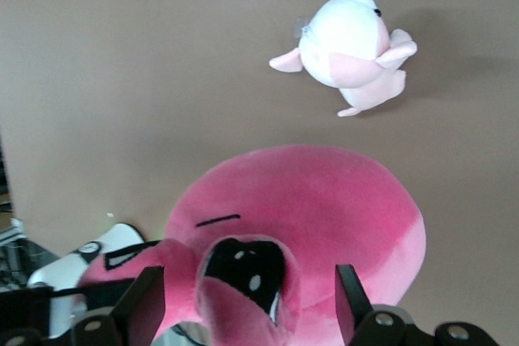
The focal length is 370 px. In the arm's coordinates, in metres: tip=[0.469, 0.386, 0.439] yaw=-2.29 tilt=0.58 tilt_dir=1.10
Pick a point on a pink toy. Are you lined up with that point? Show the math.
Pink toy: at (259, 233)
Going straight down, the gripper lands at: (266, 262)
Error right in the picture ≈ -0.018 m
Error up in the picture ≈ 0.001 m
Picture right, in the arm's axes = (cos(yaw), sin(yaw)) = (cos(-2.29), sin(-2.29)) = (-0.659, -0.752)
Picture up, in the arm's axes = (-sin(yaw), cos(yaw)) = (0.752, -0.659)
Move = error right × picture right + error up × picture up = -0.018 × (-0.659, -0.752) + 0.001 × (0.752, -0.659) = (0.013, 0.013) m
Goal = tip + move = (0.469, 0.386) + (0.013, 0.013) = (0.482, 0.399) m
Length of the move = √(0.013² + 0.013²) = 0.018 m
Lined up (within 0.02 m)? 0.018 < 0.02, so yes
